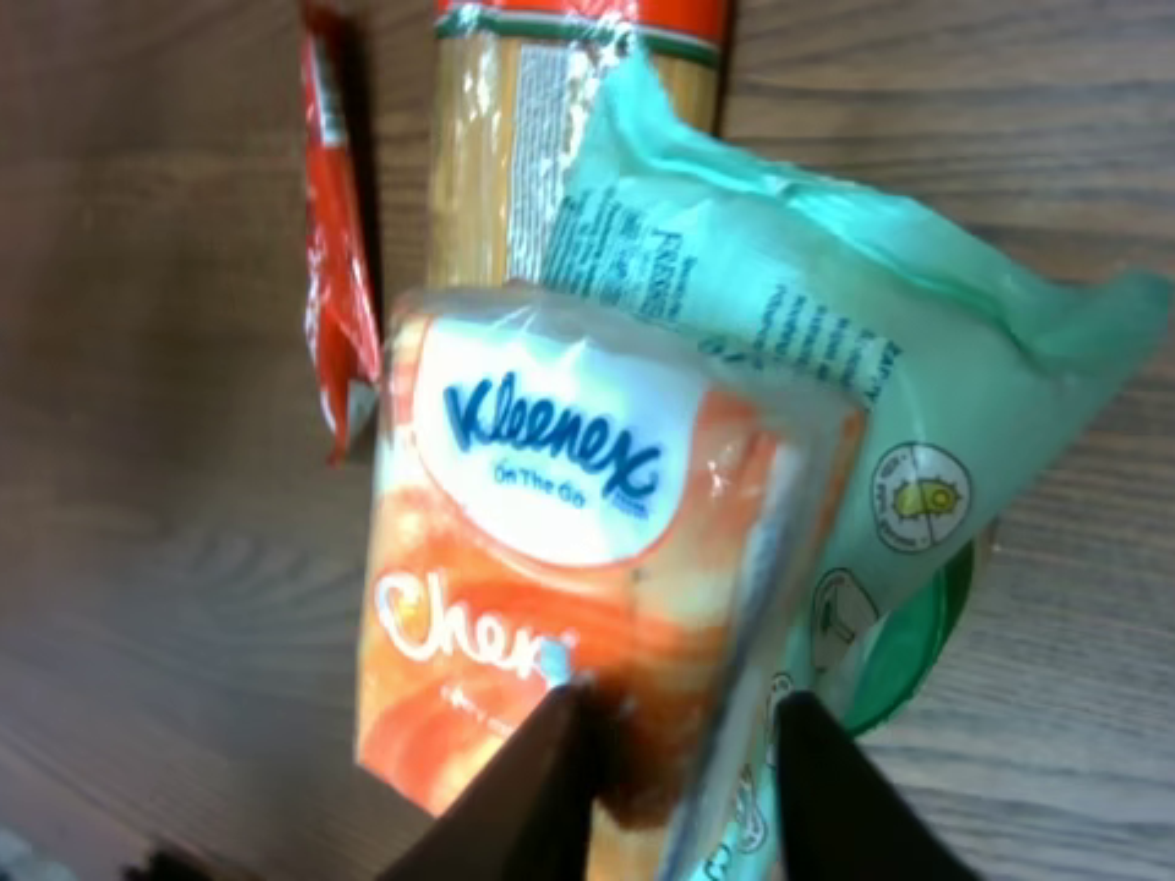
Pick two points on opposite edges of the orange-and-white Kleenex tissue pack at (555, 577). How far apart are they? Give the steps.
Real span ≈ 5.2 cm
Edges: (375, 515), (778, 654)
Span in the image = √((778 − 375)² + (654 − 515)²) = 426 px
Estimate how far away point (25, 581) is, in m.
0.455
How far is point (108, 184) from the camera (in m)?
0.343
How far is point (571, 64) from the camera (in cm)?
18.7
